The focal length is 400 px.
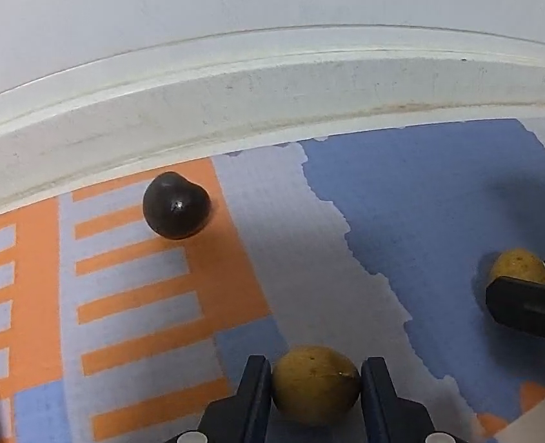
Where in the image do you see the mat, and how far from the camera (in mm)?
[166,319], 145 mm

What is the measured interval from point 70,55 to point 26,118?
42 millimetres

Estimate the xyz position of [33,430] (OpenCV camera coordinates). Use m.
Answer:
(-0.089, 0.071, 0.109)

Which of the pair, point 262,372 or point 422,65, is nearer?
point 262,372

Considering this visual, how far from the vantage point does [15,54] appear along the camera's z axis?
0.550 feet

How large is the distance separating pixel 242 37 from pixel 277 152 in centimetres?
7.3

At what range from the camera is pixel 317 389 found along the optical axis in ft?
0.340

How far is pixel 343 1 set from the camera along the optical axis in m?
0.217

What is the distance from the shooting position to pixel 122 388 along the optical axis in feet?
0.407

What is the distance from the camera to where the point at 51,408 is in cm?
11.6

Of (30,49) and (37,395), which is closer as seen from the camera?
(37,395)

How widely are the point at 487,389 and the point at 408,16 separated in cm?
23.5

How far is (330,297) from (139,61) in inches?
6.40

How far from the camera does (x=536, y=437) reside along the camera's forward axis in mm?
103

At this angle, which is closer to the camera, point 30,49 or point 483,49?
point 30,49

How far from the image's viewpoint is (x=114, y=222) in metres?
0.182

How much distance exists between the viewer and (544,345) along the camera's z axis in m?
0.131

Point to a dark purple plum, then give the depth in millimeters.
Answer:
(177, 206), 164 millimeters

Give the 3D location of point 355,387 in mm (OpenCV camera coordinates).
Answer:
(24, 49, 107)
